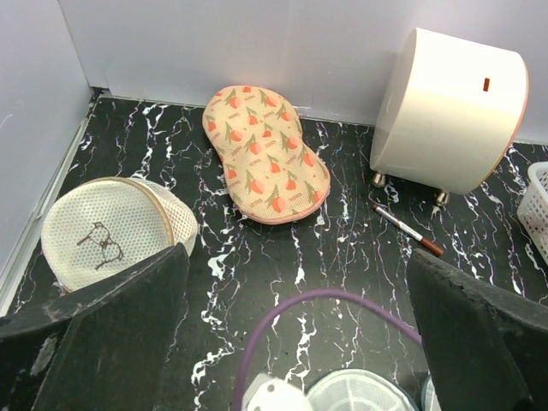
With the surface at (x=544, y=267) set to zero depth, the surface at (x=114, y=90) sits at 6 inches.
The distance between the camera and the surface at (x=303, y=208) comes out to 23 inches.
The surface at (x=46, y=109) is at a depth of 25 inches.
Seen from the camera, the surface at (x=14, y=231) lies at a depth of 22 inches.
The distance between the lens and the surface at (x=122, y=123) is 28 inches.
In camera coordinates, the surface at (x=371, y=211) has a depth of 25 inches.
